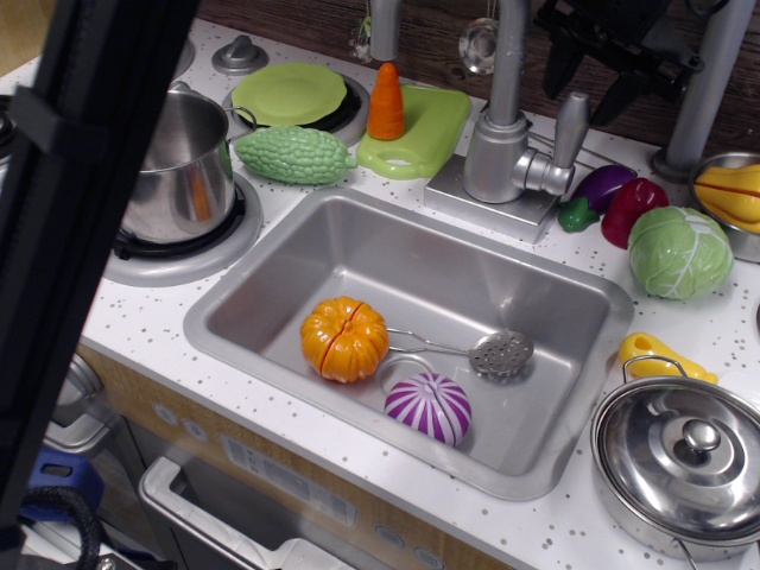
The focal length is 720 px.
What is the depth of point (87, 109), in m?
0.151
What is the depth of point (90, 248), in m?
0.170
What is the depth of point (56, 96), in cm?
15.5
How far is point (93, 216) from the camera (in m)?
0.166
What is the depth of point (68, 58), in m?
0.152
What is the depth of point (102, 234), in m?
0.170
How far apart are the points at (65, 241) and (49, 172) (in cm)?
1.6
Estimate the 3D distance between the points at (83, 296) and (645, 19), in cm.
35.3
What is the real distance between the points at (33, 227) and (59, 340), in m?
0.032
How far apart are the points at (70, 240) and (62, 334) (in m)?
0.026
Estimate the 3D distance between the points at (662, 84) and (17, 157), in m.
0.378
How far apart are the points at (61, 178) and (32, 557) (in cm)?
18.0
